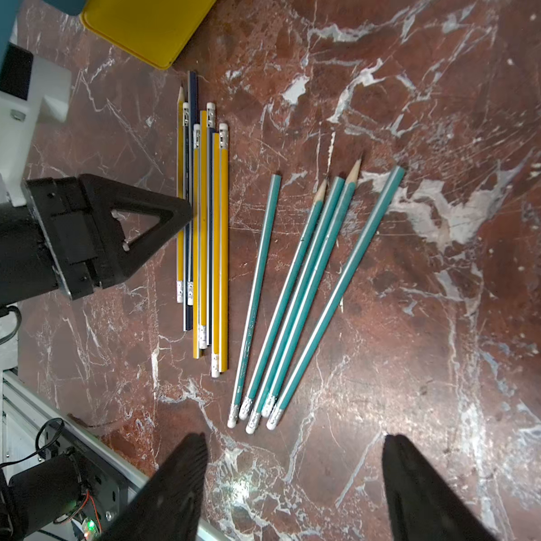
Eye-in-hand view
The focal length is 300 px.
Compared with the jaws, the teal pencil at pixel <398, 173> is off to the right.
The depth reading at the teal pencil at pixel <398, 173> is 17.3 centimetres.
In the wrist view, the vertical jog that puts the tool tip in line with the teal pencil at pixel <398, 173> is 5.7 centimetres up.
